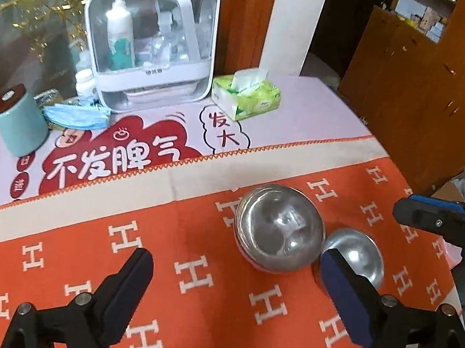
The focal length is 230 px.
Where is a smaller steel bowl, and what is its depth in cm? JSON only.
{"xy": [357, 262], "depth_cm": 29.9}
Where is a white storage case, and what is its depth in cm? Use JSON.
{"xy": [152, 41], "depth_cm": 38.4}
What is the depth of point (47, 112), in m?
0.377
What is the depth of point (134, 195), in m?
0.355
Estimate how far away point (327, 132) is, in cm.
52.2
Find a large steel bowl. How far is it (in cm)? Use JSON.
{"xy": [279, 231], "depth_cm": 32.1}
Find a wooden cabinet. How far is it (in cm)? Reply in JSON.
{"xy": [426, 102], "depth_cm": 120.3}
